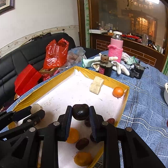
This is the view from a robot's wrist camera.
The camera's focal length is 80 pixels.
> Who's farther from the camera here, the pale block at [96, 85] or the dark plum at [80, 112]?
The pale block
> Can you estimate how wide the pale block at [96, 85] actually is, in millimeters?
33 millimeters
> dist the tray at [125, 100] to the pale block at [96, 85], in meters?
0.100 meters
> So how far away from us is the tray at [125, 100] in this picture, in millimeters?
199 millimeters
